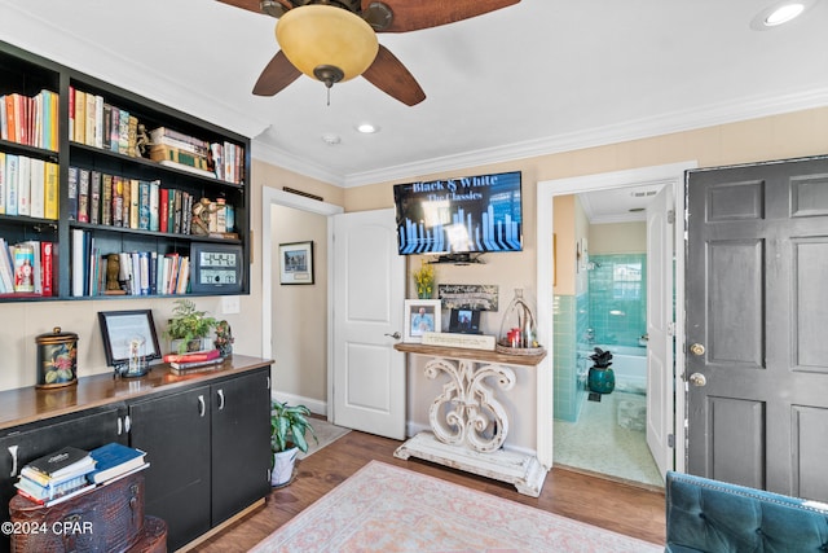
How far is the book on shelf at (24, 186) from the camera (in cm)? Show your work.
Edges: (24, 156), (23, 215)
True size ≈ 24.7 cm
Size in pixels = √((24 − 23)² + (215 − 156)²) = 59 px
Focal length ≈ 380 px
Depth = focal length × true size ÷ size in pixels = 380 × 24.7 ÷ 59 = 159.1 cm
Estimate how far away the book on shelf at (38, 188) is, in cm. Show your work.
Edges: (37, 159), (37, 217)
True size ≈ 24.9 cm
Size in pixels = 217 − 159 = 58 px
Depth = focal length × true size ÷ size in pixels = 380 × 24.9 ÷ 58 = 163.1 cm
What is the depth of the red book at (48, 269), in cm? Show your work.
Edges: (47, 241), (47, 297)
True size ≈ 24.6 cm
Size in pixels = 297 − 241 = 56 px
Depth = focal length × true size ÷ size in pixels = 380 × 24.6 ÷ 56 = 166.9 cm
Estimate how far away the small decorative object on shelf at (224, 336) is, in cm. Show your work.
Edges: (225, 320), (223, 358)
True size ≈ 23.7 cm
Size in pixels = √((225 − 223)² + (358 − 320)²) = 38 px
Depth = focal length × true size ÷ size in pixels = 380 × 23.7 ÷ 38 = 237.0 cm
